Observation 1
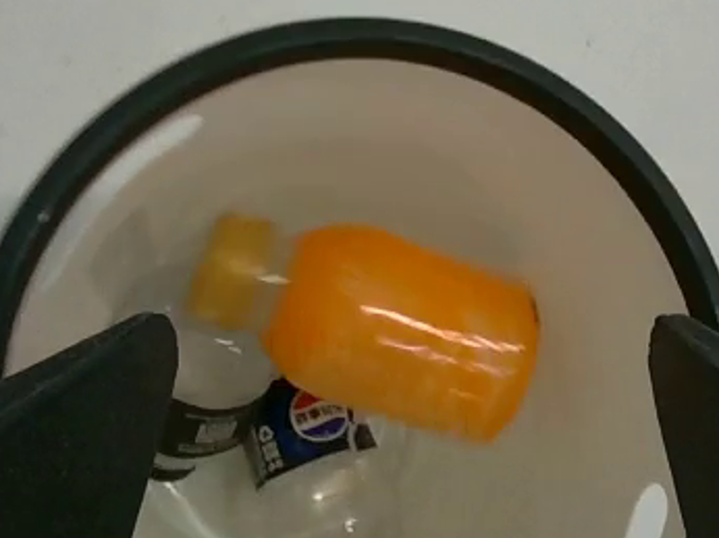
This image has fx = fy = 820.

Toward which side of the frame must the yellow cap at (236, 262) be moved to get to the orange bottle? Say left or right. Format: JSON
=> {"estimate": "right"}
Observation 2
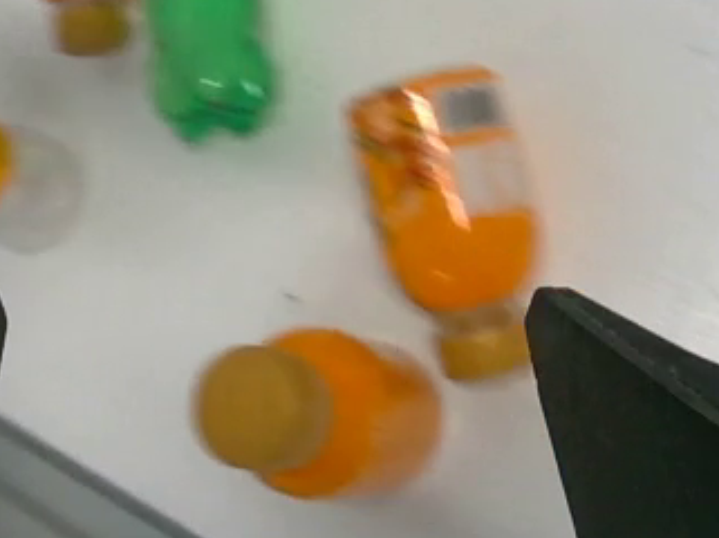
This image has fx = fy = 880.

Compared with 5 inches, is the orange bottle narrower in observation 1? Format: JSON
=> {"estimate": true}
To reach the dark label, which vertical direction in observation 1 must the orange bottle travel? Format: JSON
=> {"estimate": "down"}
